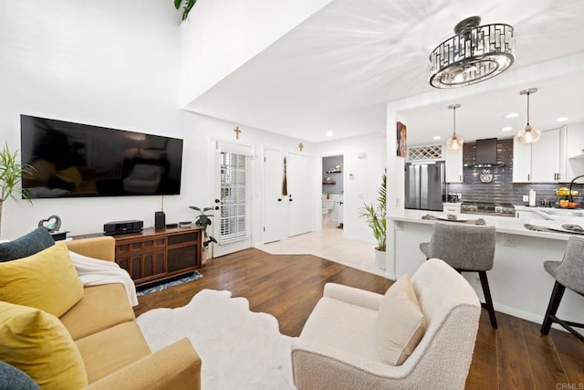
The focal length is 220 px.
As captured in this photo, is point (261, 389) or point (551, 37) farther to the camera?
point (551, 37)

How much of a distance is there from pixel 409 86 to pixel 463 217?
1.63 meters

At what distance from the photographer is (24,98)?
230cm

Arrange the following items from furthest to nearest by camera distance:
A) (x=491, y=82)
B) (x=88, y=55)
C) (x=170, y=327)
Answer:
1. (x=88, y=55)
2. (x=491, y=82)
3. (x=170, y=327)

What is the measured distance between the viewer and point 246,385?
1.35 metres

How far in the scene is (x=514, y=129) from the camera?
391 cm

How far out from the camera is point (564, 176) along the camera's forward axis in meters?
3.79

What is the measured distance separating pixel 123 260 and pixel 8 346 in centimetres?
218

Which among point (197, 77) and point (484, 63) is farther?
point (197, 77)

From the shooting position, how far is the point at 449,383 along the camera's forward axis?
789 mm

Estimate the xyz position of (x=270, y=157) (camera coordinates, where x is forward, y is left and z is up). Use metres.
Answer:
(4.75, 0.46, 0.80)

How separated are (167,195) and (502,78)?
4.19 metres

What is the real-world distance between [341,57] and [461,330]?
2098 mm

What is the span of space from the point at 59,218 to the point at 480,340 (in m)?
4.07

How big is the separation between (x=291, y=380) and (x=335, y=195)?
247 inches

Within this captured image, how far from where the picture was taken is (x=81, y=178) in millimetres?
2545

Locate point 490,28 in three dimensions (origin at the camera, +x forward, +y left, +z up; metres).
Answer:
(1.40, -1.24, 1.04)

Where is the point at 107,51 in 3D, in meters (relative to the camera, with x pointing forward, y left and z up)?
(2.78, 2.30, 1.78)

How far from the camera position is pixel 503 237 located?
2.19m

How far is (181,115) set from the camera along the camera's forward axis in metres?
3.42

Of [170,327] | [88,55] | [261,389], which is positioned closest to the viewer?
[261,389]

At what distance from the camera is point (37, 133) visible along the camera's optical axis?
90.0 inches

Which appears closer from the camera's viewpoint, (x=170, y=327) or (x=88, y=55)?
(x=170, y=327)
